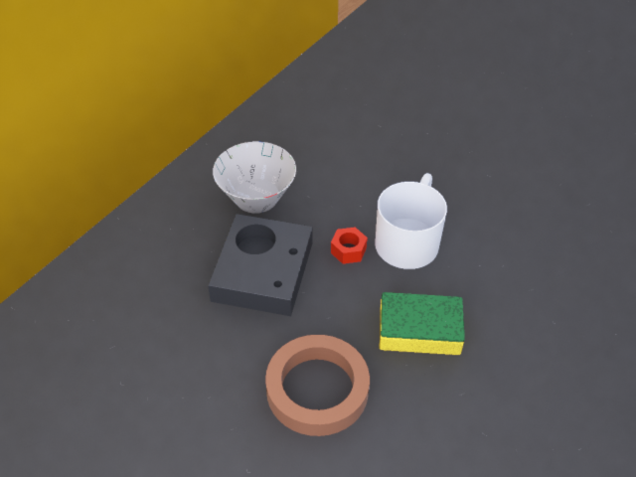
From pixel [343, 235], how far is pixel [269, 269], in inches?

4 inches

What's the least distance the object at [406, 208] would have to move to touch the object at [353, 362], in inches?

5 inches

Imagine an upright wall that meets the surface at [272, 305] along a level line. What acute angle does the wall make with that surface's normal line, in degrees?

90°

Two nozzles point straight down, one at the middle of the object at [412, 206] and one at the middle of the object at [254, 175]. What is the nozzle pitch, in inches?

8 inches

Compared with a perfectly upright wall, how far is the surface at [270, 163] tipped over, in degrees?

26°

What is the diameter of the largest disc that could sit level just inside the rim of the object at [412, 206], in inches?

3 inches

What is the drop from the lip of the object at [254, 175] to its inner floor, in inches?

2 inches

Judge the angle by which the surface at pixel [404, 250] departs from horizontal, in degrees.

89°

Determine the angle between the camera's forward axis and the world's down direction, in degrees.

41°

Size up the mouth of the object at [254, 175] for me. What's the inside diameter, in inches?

4 inches

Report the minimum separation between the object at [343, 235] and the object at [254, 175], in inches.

3 inches

